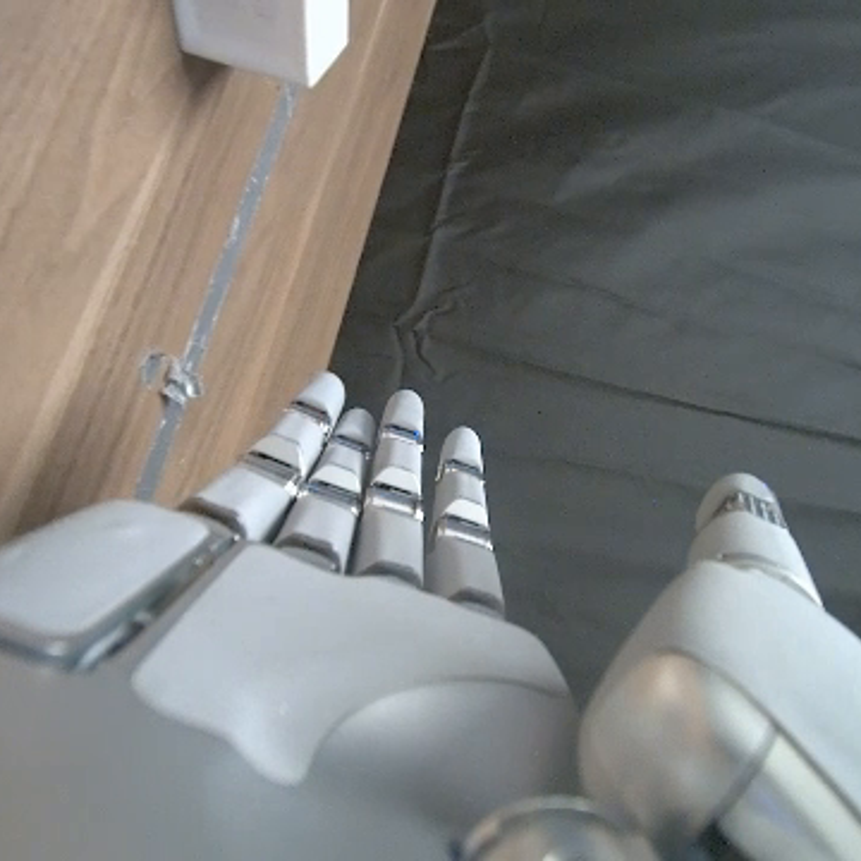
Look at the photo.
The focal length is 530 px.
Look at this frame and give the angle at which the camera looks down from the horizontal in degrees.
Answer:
Around 2°
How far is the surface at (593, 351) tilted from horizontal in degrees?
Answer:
Around 87°
